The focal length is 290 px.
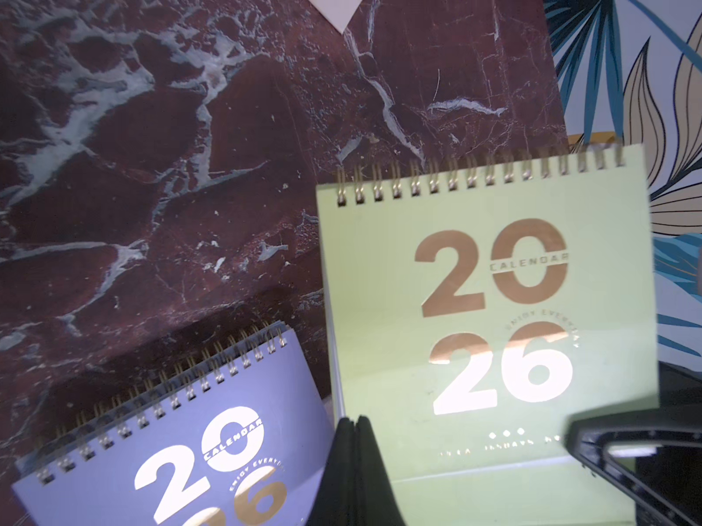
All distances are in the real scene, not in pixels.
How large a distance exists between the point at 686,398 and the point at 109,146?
1.171ft

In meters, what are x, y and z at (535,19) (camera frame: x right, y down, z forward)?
(0.247, -0.305, 0.391)

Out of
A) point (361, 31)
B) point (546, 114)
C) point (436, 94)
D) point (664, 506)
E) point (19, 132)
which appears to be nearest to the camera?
point (664, 506)

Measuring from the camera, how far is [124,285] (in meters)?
0.20

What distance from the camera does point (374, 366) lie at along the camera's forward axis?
0.448ft

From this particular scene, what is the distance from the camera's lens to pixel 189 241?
21.3 centimetres

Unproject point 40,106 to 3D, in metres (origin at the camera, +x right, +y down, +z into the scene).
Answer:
(-0.186, -0.088, 0.177)

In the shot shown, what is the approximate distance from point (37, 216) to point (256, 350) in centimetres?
15.0

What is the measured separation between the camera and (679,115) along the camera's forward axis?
0.38 metres

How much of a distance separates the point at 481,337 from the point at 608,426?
0.07 metres

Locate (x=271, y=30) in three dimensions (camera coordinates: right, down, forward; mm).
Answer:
(-64, -176, 237)

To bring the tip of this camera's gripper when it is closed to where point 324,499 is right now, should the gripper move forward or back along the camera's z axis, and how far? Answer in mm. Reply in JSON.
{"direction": "back", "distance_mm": 32}

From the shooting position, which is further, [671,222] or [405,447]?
[671,222]

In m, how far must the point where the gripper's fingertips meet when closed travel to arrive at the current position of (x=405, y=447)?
0.06

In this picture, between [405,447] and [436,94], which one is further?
[436,94]

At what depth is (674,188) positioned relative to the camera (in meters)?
0.41

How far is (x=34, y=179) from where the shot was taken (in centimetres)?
17.6

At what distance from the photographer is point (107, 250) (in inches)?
7.55

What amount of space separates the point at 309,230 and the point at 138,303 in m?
0.13

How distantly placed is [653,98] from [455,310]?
49.8cm

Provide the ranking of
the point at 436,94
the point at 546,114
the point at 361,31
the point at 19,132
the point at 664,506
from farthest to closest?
the point at 546,114 > the point at 436,94 > the point at 361,31 > the point at 19,132 > the point at 664,506

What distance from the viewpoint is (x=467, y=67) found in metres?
0.34

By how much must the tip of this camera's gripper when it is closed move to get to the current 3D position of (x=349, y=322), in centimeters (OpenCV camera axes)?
(-0.1, -2.4, 4.0)

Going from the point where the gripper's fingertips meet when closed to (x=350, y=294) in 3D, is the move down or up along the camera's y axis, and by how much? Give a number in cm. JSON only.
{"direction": "up", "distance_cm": 3.7}

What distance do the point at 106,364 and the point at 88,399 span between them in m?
0.02

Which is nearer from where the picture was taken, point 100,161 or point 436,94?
point 100,161

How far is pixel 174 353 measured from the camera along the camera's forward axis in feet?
0.68
